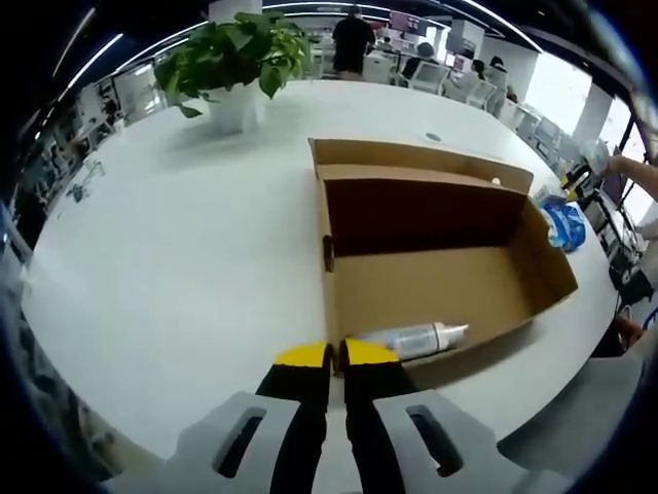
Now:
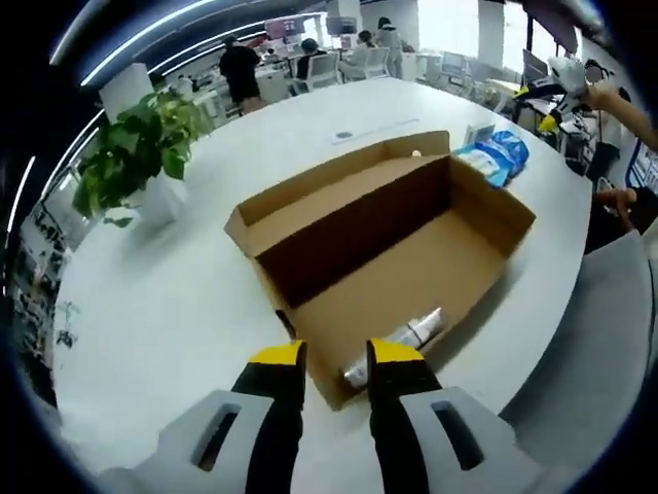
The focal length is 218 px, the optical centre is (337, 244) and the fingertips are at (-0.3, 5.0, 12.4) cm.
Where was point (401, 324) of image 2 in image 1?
[429, 321]
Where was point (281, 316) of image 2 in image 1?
[326, 243]
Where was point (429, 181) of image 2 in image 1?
[501, 208]
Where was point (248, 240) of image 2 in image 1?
[317, 170]
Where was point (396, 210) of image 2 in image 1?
[462, 217]
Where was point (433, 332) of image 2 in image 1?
[451, 345]
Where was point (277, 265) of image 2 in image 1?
[338, 203]
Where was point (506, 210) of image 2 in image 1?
[554, 270]
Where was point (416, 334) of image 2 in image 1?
[437, 339]
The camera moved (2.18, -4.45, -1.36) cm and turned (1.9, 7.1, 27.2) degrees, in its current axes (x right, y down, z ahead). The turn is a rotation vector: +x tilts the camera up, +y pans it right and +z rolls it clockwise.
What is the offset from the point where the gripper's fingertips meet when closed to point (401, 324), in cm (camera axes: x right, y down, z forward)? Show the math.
In image 1: (429, 321)
Lens distortion: too large to triangulate
Depth by eye: about 22.4 cm
Right of the camera: about 7.2 cm
Down from the camera: about 8.8 cm
From the fingertips = (right, down, depth) - fingertips = (7.2, 8.8, 22.4) - (-0.3, 5.0, 12.4) = (7.5, 3.8, 10.0) cm
Would closing now pinch that exact spot? no
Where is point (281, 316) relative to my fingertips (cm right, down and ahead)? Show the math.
In image 1: (326, 243)
Lens distortion: small
Without the rotation = (326, 243) rotated by (-1.9, -7.1, -27.2) degrees = (302, 262)
Parallax in y = 262 - 316 = -54 px
Pixels from centre = 262 - 244 = 18 px
Depth = (focal length * move down - pixels from centre * move ahead) / parallax = (218 * (-4.45) - 18 * (-1.36)) / (-54) = (-970.1 - (-24.48)) / (-54) = -945.62 / (-54) = 17.5 cm
Right of the camera: about -4.8 cm
Down from the camera: about 6.1 cm
From the fingertips = (right, down, depth) - fingertips = (-4.8, 6.1, 17.5) - (-0.3, 5.0, 12.4) = (-4.5, 1.1, 5.1) cm
Would closing now pinch that exact spot? no
